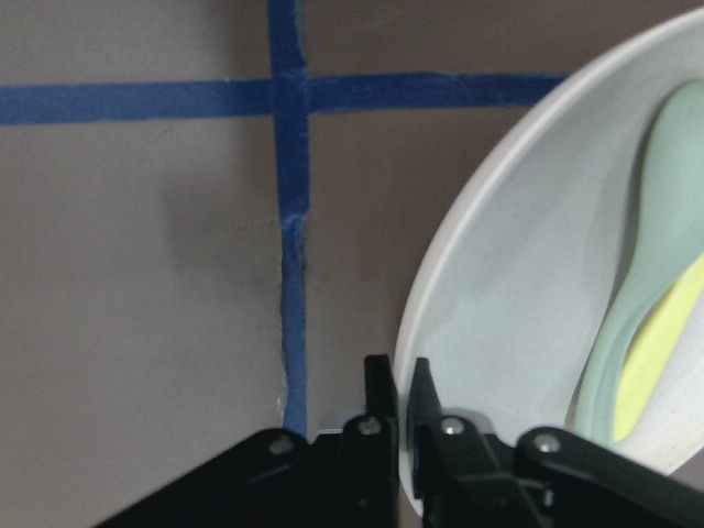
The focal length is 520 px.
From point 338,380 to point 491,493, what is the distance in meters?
0.126

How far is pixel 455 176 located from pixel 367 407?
0.284ft

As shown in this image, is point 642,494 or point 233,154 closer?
point 642,494

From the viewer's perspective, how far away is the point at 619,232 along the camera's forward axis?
167 millimetres

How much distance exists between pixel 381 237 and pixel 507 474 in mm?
102

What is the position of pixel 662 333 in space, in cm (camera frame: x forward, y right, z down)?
(19.2, 11.3, 2.7)

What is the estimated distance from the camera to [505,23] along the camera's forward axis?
0.505 feet

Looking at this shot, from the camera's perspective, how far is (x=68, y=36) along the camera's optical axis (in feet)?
0.434

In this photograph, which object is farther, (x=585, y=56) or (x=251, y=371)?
(x=251, y=371)

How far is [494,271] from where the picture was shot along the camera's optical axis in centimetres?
15.9

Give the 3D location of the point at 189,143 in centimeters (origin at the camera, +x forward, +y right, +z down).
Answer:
(15.1, -5.0, -3.5)

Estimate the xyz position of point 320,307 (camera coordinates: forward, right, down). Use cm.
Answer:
(18.6, -1.5, 1.6)

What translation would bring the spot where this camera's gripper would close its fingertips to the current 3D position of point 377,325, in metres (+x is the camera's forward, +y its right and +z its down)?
(0.036, -0.005, -0.015)

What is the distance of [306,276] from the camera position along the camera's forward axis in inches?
7.06

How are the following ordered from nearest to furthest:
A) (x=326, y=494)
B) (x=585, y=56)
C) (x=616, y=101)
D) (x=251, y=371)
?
(x=326, y=494), (x=616, y=101), (x=585, y=56), (x=251, y=371)

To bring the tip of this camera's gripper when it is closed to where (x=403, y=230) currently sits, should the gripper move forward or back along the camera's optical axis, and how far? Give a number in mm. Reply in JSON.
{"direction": "forward", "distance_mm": 20}

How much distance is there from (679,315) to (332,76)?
0.151 m

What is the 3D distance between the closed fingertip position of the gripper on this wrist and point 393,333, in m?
0.041

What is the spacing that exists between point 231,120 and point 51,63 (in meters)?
0.047

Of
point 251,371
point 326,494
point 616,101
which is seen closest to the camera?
point 326,494

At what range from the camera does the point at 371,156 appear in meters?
0.164

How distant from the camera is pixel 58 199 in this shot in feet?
0.493

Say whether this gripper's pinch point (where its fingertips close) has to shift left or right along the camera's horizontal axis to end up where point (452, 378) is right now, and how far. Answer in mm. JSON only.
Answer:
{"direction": "right", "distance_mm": 20}

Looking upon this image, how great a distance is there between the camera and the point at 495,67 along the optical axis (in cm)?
15.9

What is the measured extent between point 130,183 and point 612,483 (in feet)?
0.470

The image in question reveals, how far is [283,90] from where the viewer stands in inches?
5.89

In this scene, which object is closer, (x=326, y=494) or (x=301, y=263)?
(x=326, y=494)
